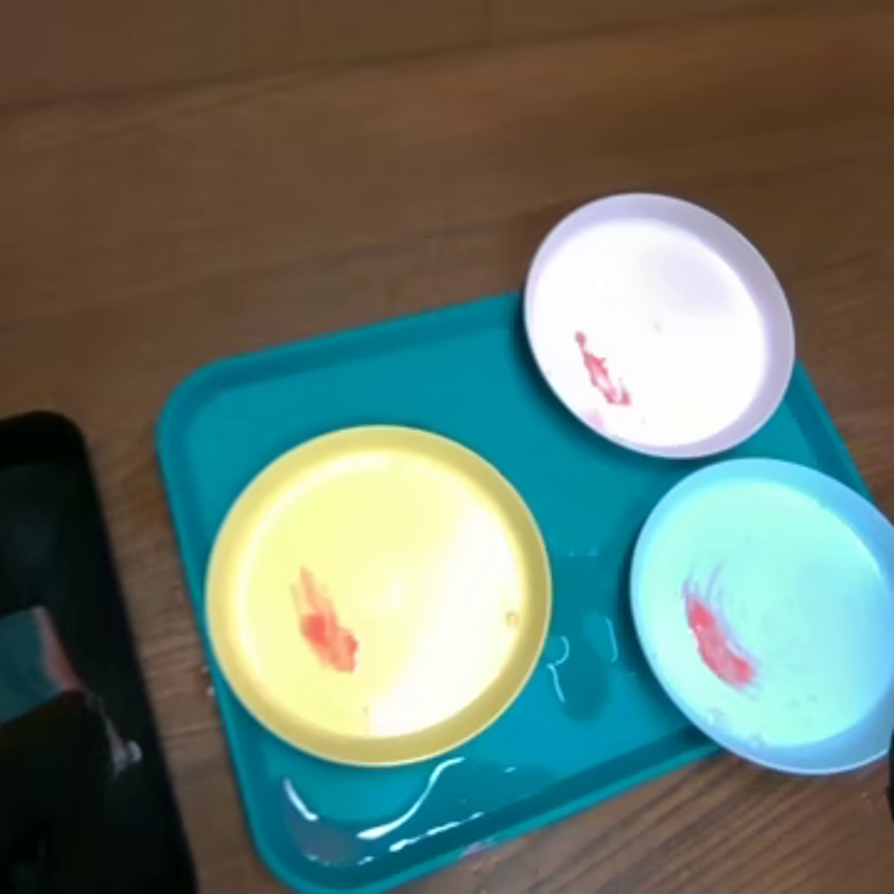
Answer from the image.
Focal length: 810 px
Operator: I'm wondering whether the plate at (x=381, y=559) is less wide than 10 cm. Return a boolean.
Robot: false
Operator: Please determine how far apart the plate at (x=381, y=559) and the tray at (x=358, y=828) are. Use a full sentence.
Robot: The estimated distance from the tray at (x=358, y=828) to the plate at (x=381, y=559) is 14.1 cm.
